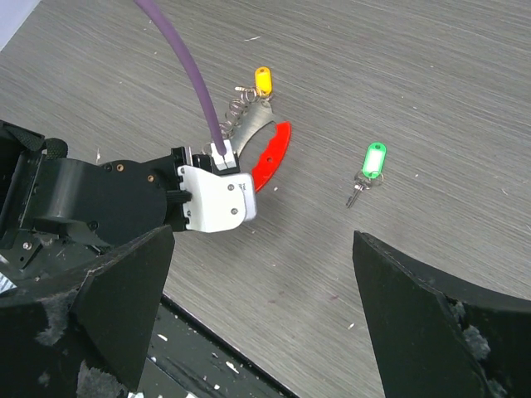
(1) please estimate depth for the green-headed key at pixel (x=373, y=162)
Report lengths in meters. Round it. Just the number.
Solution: 0.40
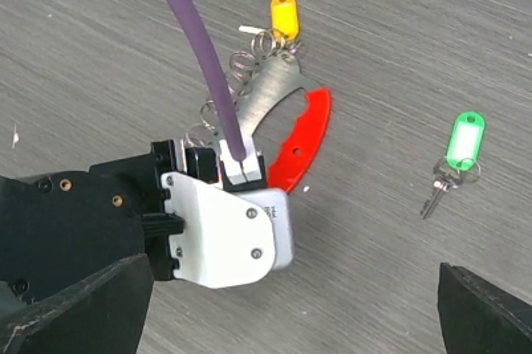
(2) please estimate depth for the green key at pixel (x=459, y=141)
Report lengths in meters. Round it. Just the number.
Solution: 0.40
